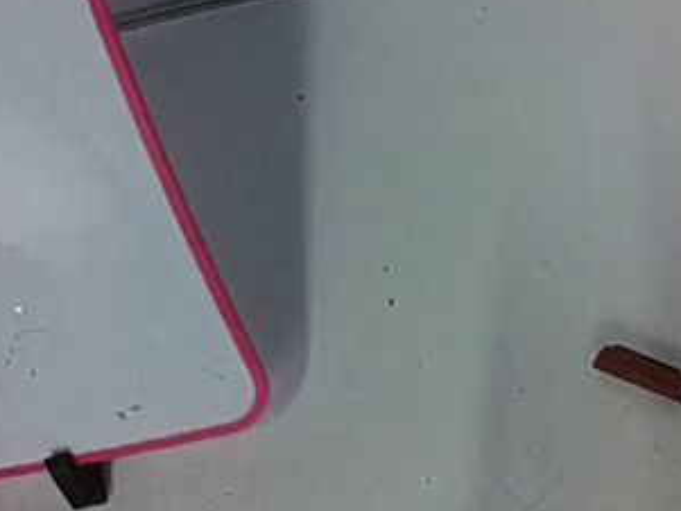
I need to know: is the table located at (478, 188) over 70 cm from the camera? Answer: nope
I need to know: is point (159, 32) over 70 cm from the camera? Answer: nope
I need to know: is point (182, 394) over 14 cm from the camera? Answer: yep
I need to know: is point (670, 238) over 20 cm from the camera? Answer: yep
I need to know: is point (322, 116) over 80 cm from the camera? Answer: nope
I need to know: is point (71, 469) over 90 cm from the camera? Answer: nope
